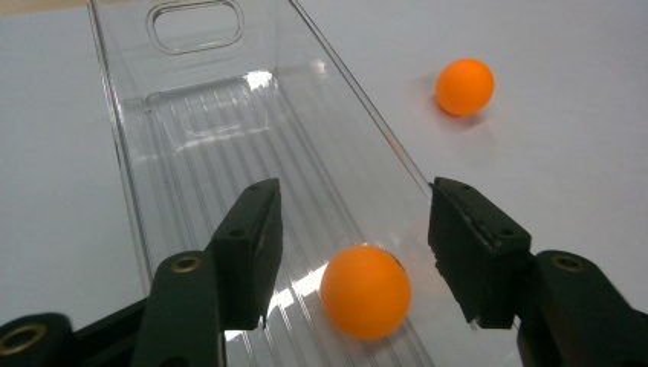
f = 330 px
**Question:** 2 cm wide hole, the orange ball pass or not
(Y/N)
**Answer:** N

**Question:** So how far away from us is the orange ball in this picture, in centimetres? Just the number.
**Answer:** 14.0

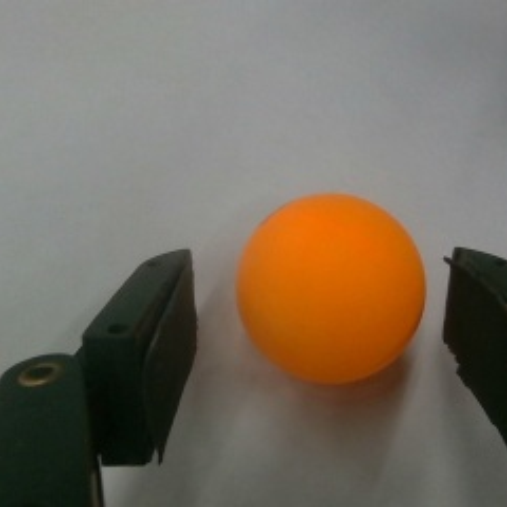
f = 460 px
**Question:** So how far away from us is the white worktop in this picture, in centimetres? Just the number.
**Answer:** 14.7

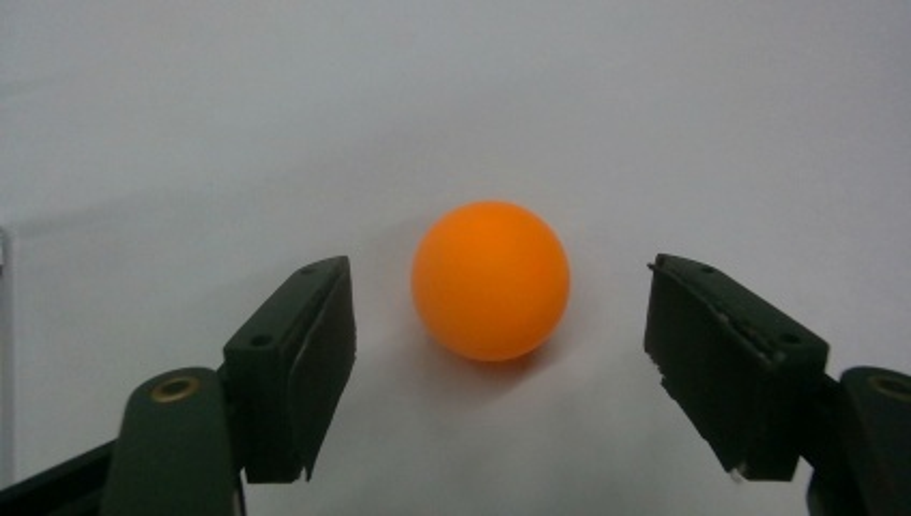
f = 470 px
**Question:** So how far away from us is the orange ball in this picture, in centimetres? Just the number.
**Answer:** 10.5

